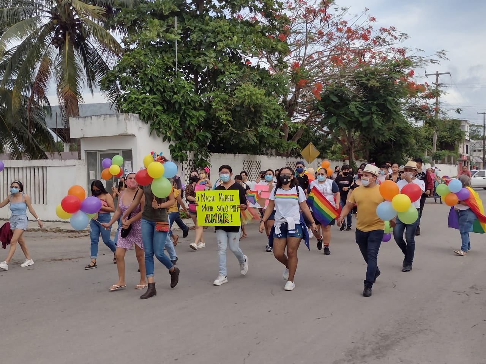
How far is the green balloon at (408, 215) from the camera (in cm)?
638.7
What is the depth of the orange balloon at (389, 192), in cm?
621.9
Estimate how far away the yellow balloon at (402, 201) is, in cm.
610.9
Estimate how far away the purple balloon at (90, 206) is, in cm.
692.6
